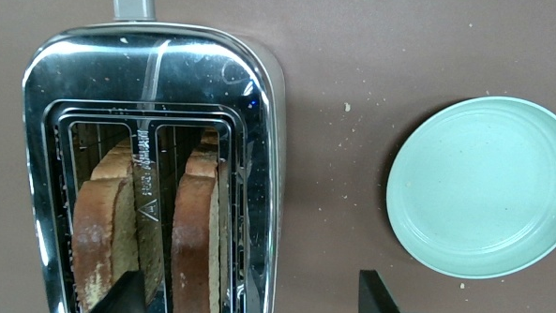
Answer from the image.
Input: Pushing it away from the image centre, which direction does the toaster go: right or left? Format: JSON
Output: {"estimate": "left"}
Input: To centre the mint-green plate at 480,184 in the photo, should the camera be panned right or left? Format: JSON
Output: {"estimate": "right"}
